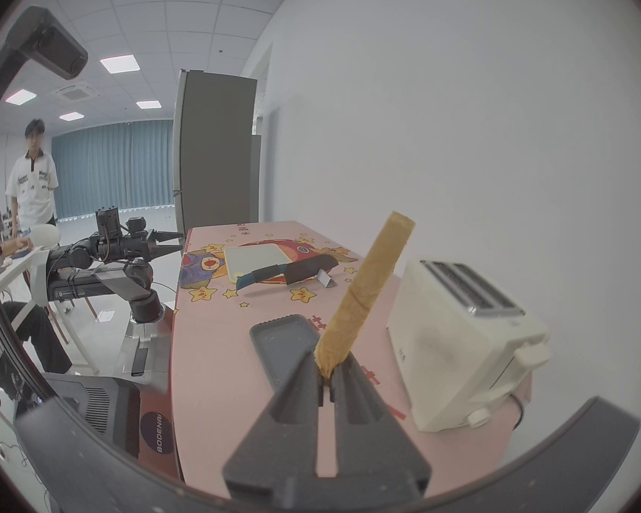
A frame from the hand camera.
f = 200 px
From the viewpoint of this photo, the toaster @ column 464, row 335 is 15.9 centimeters away.
Of pixel column 165, row 178 and pixel column 215, row 302, the one in front from the camera's view is pixel column 215, row 302.
The distance from the camera to pixel column 228, row 262 is 57.2 centimeters.
In this image, the depth of pixel column 374, row 338 is roughly 34.8 centimeters.
Pixel column 285, row 279 lies at roughly 48.5 centimeters from the camera.
